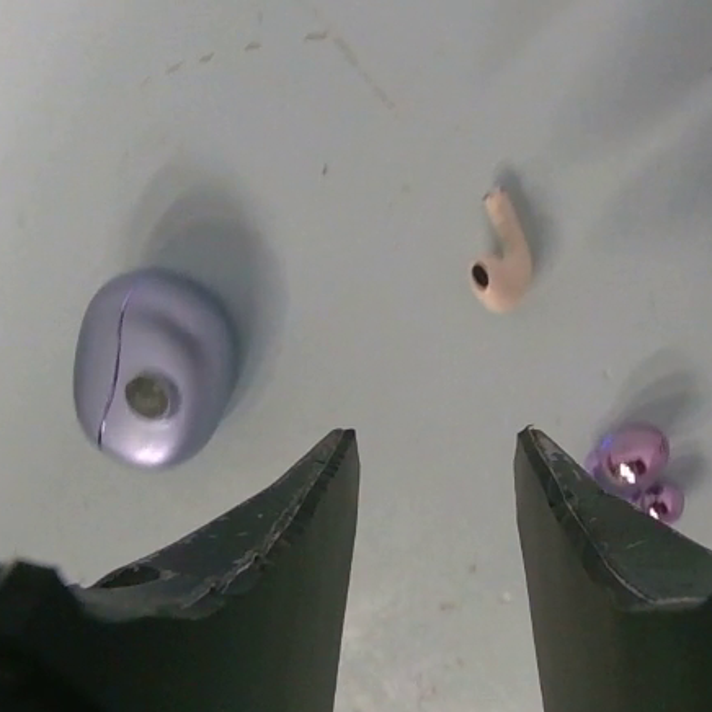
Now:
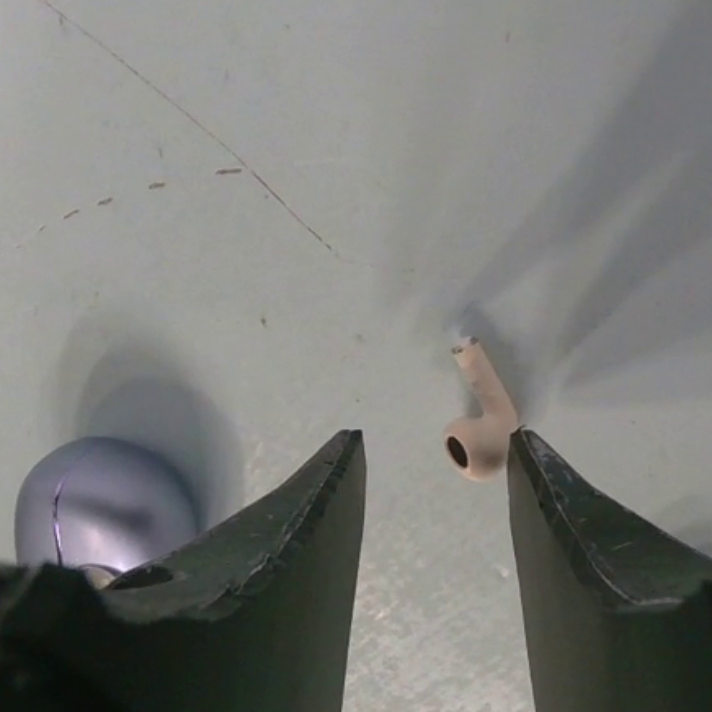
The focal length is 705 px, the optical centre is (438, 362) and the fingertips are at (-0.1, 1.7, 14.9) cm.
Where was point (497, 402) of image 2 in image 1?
[516, 244]
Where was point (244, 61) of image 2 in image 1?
out of view
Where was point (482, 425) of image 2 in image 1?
[503, 264]
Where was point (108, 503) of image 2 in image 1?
[168, 320]
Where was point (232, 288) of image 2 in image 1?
[303, 140]
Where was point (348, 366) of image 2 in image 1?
[393, 212]
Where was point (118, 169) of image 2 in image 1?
[221, 30]
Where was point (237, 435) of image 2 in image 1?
[287, 276]
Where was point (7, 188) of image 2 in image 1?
[122, 44]
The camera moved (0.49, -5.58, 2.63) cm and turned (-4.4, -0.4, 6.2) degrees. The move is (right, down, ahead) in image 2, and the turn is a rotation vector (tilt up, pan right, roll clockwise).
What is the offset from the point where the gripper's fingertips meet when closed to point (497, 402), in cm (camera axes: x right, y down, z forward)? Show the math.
Match in image 1: (516, 244)
Lens distortion: small
Without the rotation = (516, 244) rotated by (4.4, 0.4, -6.2) degrees = (506, 179)
Disparity in y = 179 - 402 = -223 px
Pixels from centre = 179 - 362 = -183 px
Depth = (focal length · move down - pixels from centre · move ahead) / disparity = (705 · (-5.58) - (-183) · 2.63) / (-223) = (-3933.9 - (-481.29)) / (-223) = -3452.61 / (-223) = 15.5 cm
Right of the camera = (x - centre x) · depth / focal length = (497 - 438) · 15.5 / 705 = 1.3 cm
Down from the camera = (y - centre y) · depth / focal length = (402 - 362) · 15.5 / 705 = 0.9 cm
Offset = (right, down, depth) - fingertips = (1.3, 0.9, 15.5) - (-0.1, 1.7, 14.9) = (1.4, -0.8, 0.6) cm
Between the fingers? maybe
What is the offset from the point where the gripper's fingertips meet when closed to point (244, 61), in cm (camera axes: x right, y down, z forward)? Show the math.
Match in image 1: out of view, so can't triangulate
Estimated depth ≈ 14.5 cm
Right of the camera = (x - centre x) · depth / focal length = (244 - 438) · 14.5 / 705 = -4.0 cm
Down from the camera = (y - centre y) · depth / focal length = (61 - 362) · 14.5 / 705 = -6.2 cm
Offset = (right, down, depth) - fingertips = (-4.0, -6.2, 14.5) - (-0.1, 1.7, 14.9) = (-3.9, -7.9, -0.4) cm
Between the fingers? no
